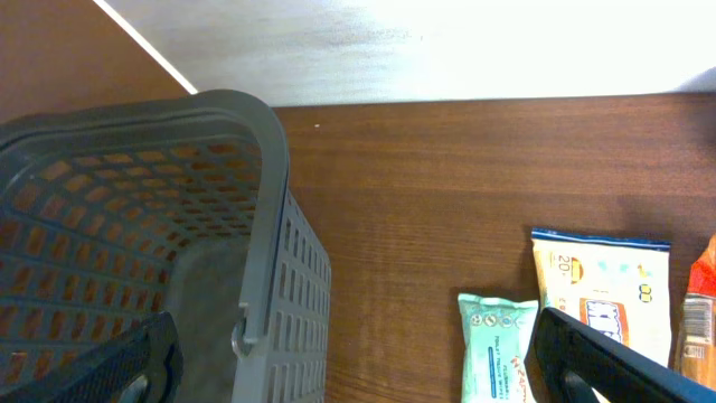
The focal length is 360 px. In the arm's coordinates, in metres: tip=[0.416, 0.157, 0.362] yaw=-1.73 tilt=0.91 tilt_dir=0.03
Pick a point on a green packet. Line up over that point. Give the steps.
Green packet: at (498, 319)
Spot straight below the gripper: (431, 361)
Error right in the picture ≈ 0.076 m
Error up in the picture ≈ 0.042 m
Picture right, in the arm's axes = (cos(yaw), sin(yaw)) = (cos(-1.73), sin(-1.73)) = (-0.159, -0.987)
Picture up, in the arm's axes = (-sin(yaw), cos(yaw)) = (0.987, -0.159)
Move = error right × picture right + error up × picture up = 0.076 × (-0.159, -0.987) + 0.042 × (0.987, -0.159) = (0.029, -0.082) m
Target = tip + move = (0.416, 0.157) + (0.029, -0.082) = (0.445, 0.075) m
Length of the move = √(0.029² + (-0.082)²) = 0.087 m
Already lined up (within 0.02 m)? 0.087 ≥ 0.02, so no
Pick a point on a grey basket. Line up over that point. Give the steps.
Grey basket: at (148, 200)
Spot straight below the gripper: (431, 361)
Error right in the picture ≈ -0.297 m
Error up in the picture ≈ 0.161 m
Picture right, in the arm's axes = (cos(yaw), sin(yaw)) = (cos(-1.73), sin(-1.73)) = (-0.159, -0.987)
Picture up, in the arm's axes = (-sin(yaw), cos(yaw)) = (0.987, -0.159)
Move = error right × picture right + error up × picture up = -0.297 × (-0.159, -0.987) + 0.161 × (0.987, -0.159) = (0.206, 0.268) m
Target = tip + move = (0.416, 0.157) + (0.206, 0.268) = (0.622, 0.425) m
Length of the move = √(0.206² + 0.268²) = 0.338 m
Already lined up (within 0.02 m)? 0.338 ≥ 0.02, so no
